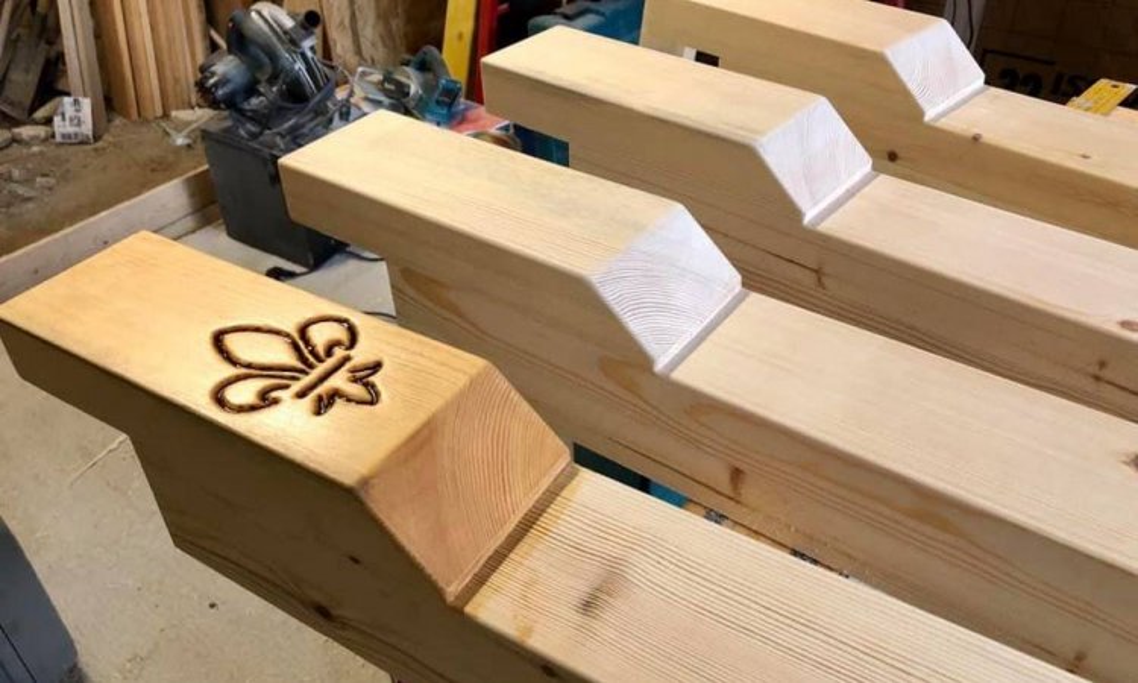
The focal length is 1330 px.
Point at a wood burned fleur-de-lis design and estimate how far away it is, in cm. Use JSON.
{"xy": [295, 366], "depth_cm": 81.6}
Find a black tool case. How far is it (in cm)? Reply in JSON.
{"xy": [258, 199], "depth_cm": 245.2}
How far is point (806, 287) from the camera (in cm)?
94.9
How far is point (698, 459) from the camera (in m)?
0.847
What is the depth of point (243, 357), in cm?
81.6
